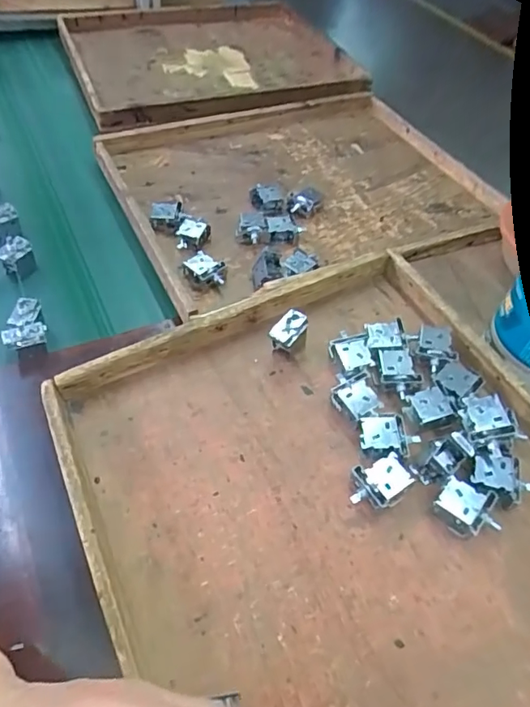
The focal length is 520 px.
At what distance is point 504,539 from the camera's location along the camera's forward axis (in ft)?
1.38

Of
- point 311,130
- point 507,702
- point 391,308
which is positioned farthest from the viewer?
point 311,130

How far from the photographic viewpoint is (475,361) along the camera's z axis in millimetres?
508

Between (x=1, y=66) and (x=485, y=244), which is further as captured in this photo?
(x=1, y=66)

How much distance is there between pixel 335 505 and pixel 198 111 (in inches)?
24.75

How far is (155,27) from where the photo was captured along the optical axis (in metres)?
0.97

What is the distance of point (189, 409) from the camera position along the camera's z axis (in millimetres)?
505

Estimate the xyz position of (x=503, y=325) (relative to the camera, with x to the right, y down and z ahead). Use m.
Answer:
(0.232, -0.027, 0.509)

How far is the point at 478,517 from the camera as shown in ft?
1.35

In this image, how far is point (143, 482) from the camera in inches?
18.24

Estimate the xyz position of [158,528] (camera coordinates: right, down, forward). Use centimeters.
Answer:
(-8.9, 14.5, 43.6)

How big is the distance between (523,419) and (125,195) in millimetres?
548

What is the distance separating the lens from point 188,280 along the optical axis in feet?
2.03

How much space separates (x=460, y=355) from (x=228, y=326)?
23.2 centimetres

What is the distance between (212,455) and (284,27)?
849 millimetres

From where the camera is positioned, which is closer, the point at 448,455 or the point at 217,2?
the point at 448,455

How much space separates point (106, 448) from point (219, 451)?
0.345ft

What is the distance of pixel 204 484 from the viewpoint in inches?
17.97

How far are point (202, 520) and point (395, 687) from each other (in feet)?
0.61

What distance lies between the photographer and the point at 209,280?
2.002 ft

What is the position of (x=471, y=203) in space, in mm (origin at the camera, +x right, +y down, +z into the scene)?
(286, -207, 725)

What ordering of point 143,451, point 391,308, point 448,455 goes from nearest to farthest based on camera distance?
point 448,455 → point 143,451 → point 391,308
